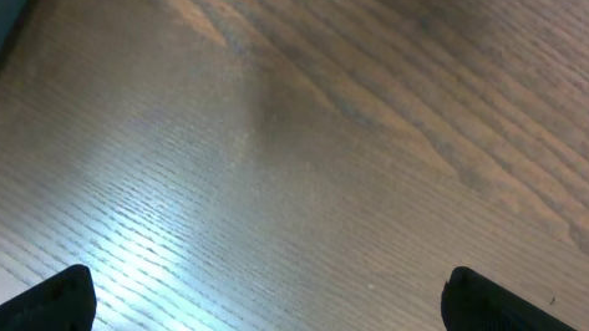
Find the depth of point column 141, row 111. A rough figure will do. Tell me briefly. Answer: 23 cm, roughly.
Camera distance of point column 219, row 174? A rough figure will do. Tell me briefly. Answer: Around 24 cm.
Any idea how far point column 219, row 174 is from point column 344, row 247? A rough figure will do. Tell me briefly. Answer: ~9 cm
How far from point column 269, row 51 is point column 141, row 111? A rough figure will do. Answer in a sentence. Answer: I get 8 cm.
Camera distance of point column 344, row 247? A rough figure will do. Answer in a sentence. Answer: Point column 344, row 247 sits about 25 cm away.
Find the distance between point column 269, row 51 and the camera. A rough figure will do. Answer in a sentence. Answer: It's about 24 cm away.
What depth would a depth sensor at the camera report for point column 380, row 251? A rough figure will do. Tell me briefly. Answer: Maybe 25 cm.
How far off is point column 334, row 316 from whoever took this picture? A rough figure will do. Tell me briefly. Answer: Approximately 26 cm.
